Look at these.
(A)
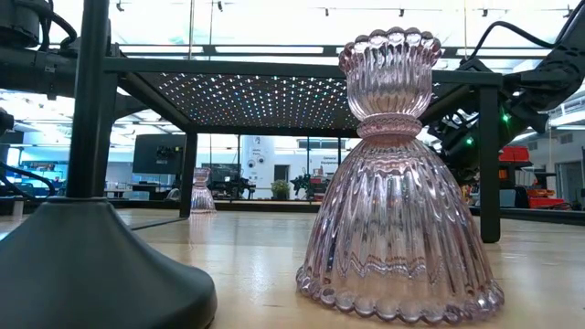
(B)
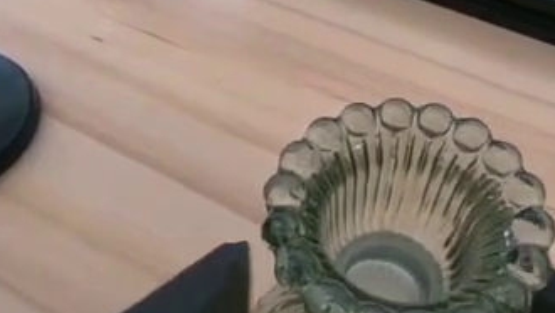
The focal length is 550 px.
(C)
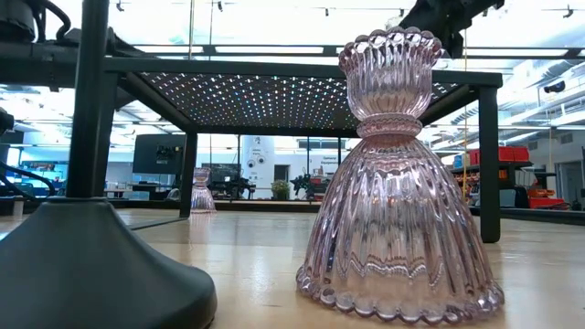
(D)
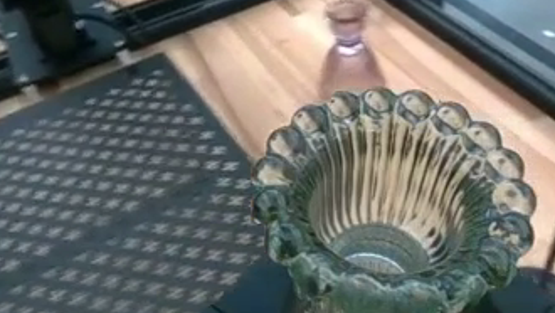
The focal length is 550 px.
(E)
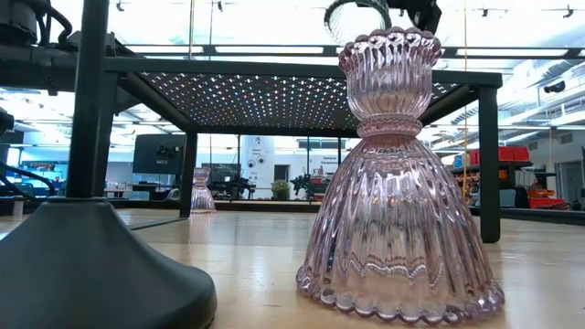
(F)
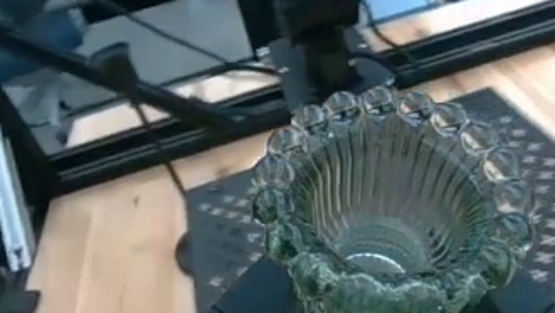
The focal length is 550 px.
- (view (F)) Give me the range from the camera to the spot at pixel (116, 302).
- about 48.9 centimeters
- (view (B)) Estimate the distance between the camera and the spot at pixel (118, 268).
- about 16.8 centimeters
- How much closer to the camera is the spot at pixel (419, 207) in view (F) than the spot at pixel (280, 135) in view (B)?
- 10.6 centimeters
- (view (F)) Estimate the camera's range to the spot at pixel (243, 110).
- about 64.4 centimeters
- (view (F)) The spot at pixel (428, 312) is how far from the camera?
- about 7.9 centimeters
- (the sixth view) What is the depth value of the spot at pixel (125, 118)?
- about 74.5 centimeters
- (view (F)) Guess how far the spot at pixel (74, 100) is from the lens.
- about 297.7 centimeters
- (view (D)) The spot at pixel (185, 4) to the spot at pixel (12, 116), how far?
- about 24.6 centimeters
